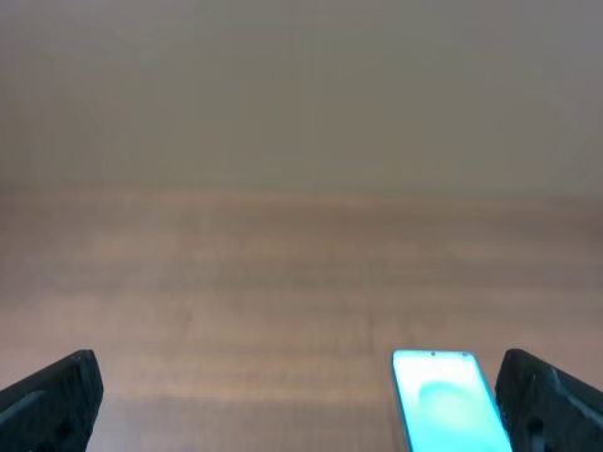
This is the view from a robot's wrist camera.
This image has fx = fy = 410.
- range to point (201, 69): 22 inches
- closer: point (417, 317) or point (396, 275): point (417, 317)
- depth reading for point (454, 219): 23 inches
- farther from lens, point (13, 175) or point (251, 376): point (13, 175)
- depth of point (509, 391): 4 inches
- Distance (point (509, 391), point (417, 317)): 12 inches
